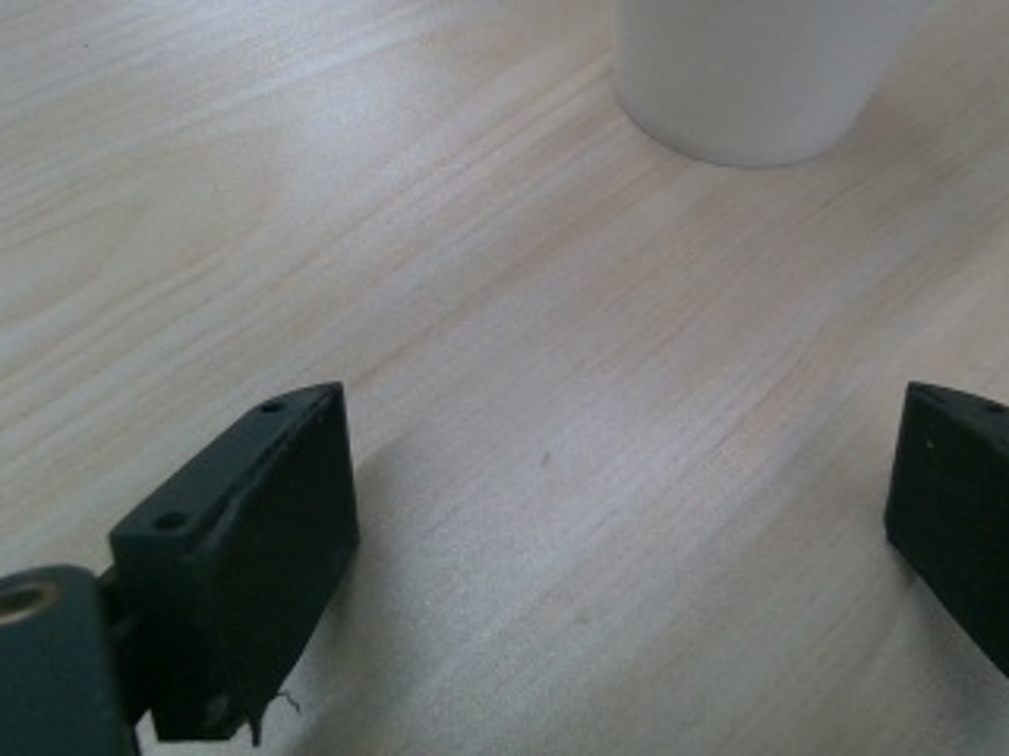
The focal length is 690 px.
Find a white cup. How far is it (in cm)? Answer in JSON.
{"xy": [752, 80], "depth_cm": 12.5}
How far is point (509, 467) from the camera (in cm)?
10.9
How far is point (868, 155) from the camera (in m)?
0.144
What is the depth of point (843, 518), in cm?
10.4
